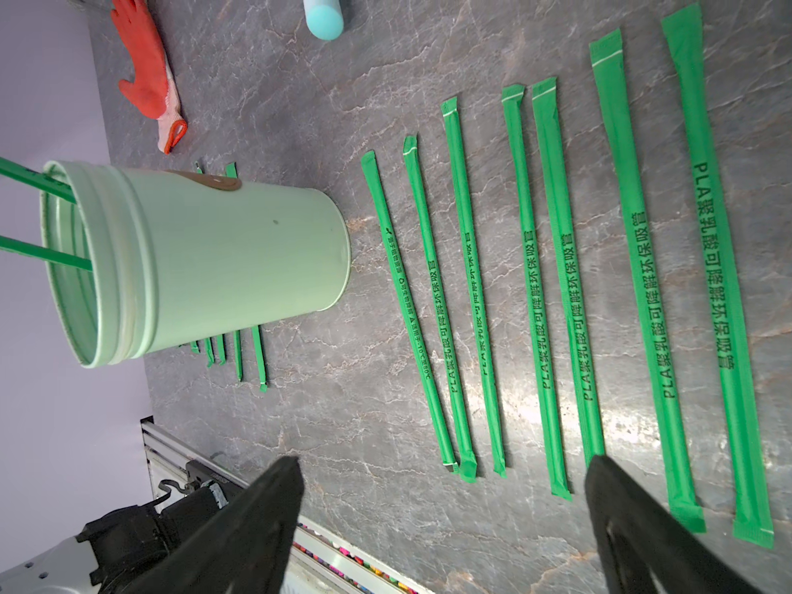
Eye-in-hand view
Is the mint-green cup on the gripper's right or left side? left
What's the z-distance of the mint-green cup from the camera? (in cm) 19.6
